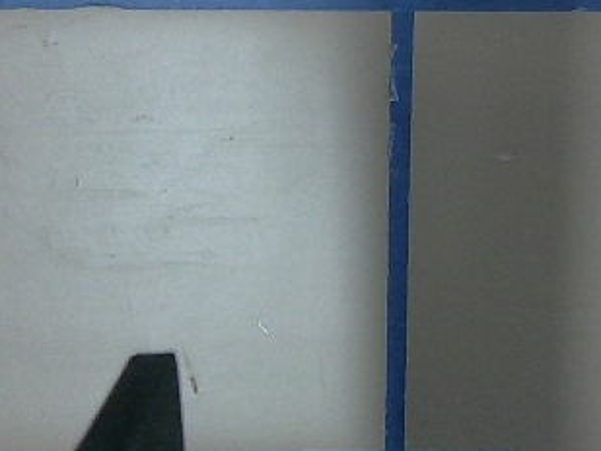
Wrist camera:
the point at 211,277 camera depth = 45.1 centimetres
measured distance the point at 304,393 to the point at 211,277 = 7.9 centimetres
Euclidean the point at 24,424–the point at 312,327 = 15.8 centimetres
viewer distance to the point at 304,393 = 47.3 centimetres
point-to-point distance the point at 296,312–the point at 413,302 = 5.8 centimetres
